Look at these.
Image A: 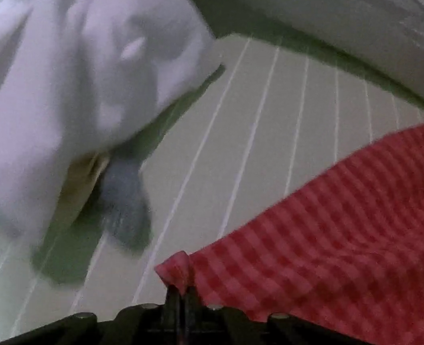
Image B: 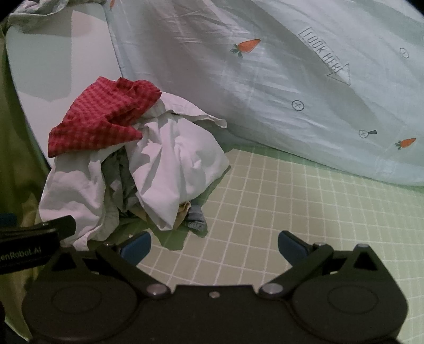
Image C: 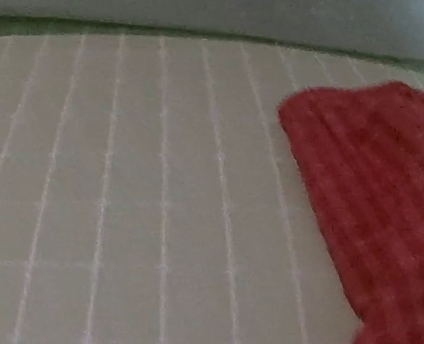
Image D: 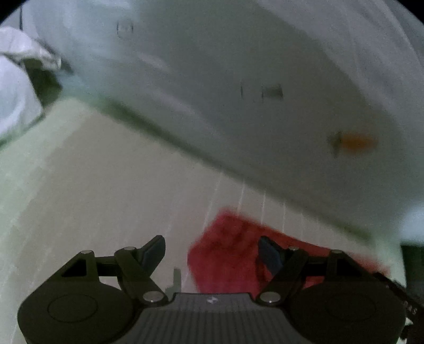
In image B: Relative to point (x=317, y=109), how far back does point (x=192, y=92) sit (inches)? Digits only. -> 4.0
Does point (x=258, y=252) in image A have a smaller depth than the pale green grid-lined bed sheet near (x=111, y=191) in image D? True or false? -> True
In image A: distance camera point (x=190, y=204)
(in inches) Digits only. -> 8.9
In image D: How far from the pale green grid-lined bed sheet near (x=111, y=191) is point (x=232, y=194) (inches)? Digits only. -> 7.3
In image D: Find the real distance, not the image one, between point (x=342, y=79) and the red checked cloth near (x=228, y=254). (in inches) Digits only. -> 10.0
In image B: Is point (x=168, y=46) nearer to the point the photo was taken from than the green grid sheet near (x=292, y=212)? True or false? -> False
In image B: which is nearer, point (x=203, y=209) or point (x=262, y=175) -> point (x=203, y=209)
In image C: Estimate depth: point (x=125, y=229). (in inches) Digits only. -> 10.7
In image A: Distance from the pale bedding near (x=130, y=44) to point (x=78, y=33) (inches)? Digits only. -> 1.6
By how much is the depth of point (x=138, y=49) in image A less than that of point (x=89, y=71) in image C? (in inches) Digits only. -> 7.2
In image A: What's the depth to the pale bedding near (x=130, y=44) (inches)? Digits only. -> 8.0
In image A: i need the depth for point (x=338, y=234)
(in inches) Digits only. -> 8.4
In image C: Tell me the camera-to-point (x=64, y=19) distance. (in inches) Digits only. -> 17.5
